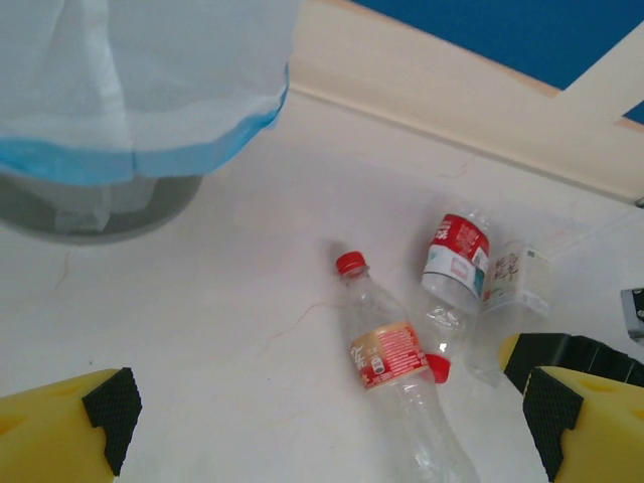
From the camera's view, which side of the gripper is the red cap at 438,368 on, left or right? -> Right
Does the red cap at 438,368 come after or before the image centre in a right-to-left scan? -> Before
